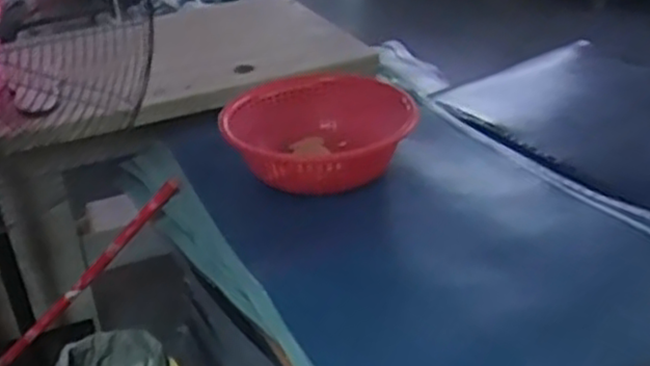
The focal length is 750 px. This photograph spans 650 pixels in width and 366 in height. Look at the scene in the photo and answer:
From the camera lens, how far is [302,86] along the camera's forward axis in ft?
5.040

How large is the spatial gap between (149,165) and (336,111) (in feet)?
1.312

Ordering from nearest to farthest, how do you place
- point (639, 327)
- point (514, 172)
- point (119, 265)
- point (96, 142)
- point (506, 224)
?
point (639, 327), point (506, 224), point (514, 172), point (96, 142), point (119, 265)

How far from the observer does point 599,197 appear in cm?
134.8

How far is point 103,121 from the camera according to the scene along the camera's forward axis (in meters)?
1.346

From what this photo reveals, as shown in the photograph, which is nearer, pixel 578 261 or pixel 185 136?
pixel 578 261

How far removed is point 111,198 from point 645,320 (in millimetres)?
1428

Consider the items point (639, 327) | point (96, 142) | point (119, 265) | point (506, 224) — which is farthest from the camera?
point (119, 265)

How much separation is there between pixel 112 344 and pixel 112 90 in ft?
1.455

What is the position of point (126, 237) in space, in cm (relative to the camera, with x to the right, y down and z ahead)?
(-38.8, 10.6, 144.0)

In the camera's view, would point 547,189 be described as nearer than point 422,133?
Yes

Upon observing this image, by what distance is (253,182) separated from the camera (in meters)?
1.484

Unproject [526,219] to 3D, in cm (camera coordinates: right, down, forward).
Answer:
(32.9, 6.1, 125.8)

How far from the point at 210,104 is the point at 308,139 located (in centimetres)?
34.5

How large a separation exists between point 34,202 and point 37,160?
29.8 cm

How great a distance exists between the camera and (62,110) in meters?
1.348

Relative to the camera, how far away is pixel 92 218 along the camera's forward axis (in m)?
2.102

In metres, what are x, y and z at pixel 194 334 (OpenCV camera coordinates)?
(-0.327, 0.379, 1.854)

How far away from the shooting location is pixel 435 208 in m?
1.351

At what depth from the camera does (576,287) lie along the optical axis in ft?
3.699

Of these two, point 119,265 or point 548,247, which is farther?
point 119,265

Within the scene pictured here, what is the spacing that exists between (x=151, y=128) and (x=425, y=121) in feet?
1.950

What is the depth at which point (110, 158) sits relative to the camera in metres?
1.564
